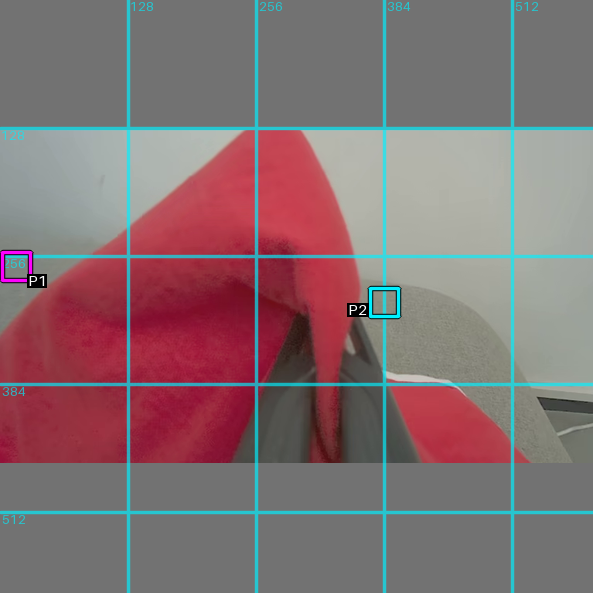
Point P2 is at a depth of 340 millimetres.
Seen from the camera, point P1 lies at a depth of 251 millimetres.
